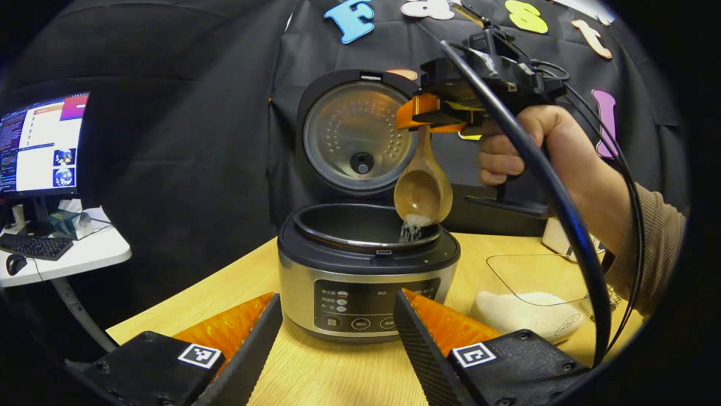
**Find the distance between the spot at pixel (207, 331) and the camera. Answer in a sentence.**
The spot at pixel (207, 331) appears at a camera distance of 8 cm.

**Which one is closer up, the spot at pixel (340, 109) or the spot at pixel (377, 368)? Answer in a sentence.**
Between the spot at pixel (340, 109) and the spot at pixel (377, 368), the one closer to the camera is the spot at pixel (377, 368).

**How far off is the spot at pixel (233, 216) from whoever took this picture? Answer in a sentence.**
Looking through the camera, the spot at pixel (233, 216) is about 79 cm away.

